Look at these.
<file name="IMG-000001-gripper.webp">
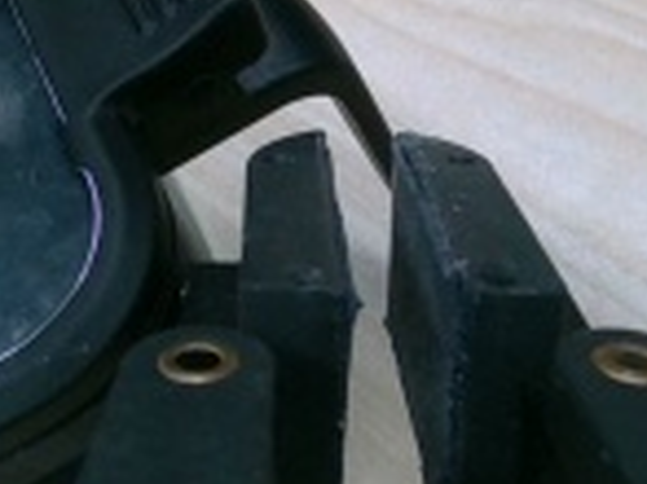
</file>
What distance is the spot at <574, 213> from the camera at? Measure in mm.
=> Approximately 173mm.
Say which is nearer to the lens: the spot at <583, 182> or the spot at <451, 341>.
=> Should be the spot at <451, 341>.
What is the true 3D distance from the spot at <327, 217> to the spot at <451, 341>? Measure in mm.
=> Looks like 16mm.
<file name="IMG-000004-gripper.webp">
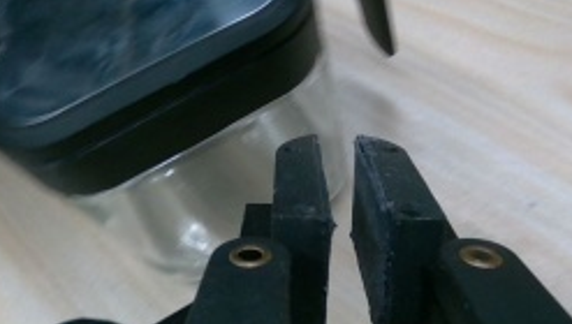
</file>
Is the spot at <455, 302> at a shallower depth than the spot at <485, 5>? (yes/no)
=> Yes.
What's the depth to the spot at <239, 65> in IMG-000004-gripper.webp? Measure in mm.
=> I'd say 96mm.
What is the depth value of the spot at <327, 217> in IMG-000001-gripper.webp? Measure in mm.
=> Its depth is about 88mm.
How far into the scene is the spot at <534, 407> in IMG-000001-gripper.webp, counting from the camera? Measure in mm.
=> About 80mm from the camera.
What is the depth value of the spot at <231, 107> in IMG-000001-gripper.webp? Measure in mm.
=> Somewhere near 84mm.
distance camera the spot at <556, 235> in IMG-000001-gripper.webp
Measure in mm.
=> It's roughly 172mm from the lens.
